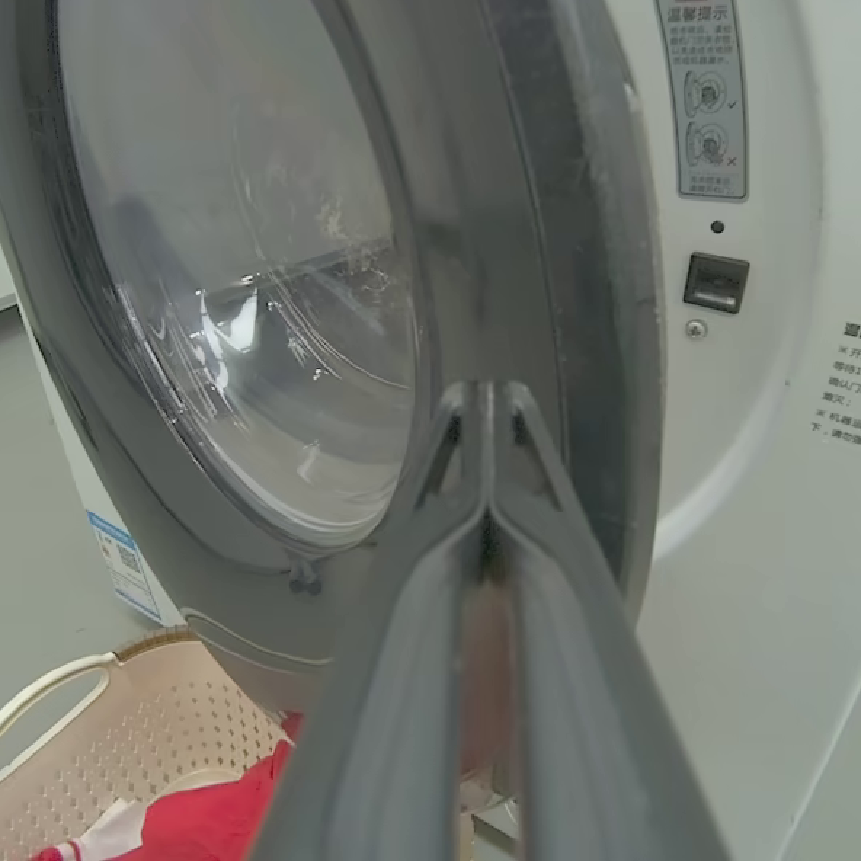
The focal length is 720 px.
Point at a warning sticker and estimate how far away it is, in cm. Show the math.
Location: (698, 76)
Opposite edges: (673, 85), (742, 76)
Size in the image = √((742 - 673)² + (85 - 76)²) = 70 px
Physical size ≈ 2.2 cm
Distance = focal length × physical size / size in the image = 720 × 2.2 / 70 = 22.6 cm
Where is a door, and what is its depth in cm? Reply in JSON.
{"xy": [546, 249], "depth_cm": 12.8}
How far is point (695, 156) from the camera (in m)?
0.255
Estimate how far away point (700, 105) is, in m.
0.247
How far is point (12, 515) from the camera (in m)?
0.825
